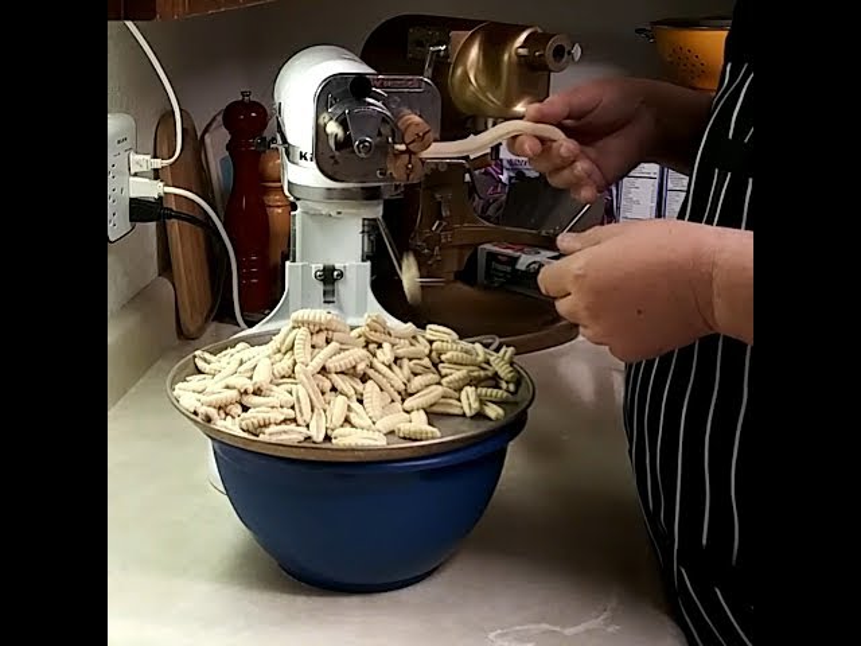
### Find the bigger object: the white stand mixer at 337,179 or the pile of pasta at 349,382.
the white stand mixer

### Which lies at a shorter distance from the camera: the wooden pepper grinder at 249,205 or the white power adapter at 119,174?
the white power adapter

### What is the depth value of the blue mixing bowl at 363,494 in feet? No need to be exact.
around 4 ft

